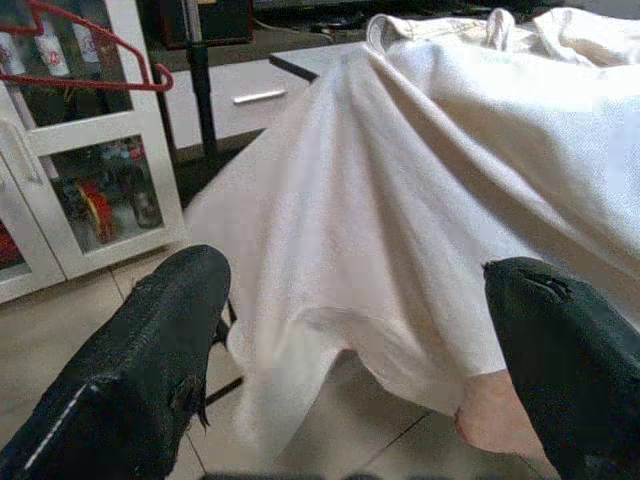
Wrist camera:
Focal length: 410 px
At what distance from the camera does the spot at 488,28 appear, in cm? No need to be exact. 54 centimetres.
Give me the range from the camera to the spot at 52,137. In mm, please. 903 millimetres.
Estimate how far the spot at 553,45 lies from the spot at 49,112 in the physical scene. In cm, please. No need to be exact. 98 centimetres.
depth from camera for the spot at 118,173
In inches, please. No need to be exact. 42 inches.
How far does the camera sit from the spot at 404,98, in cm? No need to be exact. 26 centimetres.
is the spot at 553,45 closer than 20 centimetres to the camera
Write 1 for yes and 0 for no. 0
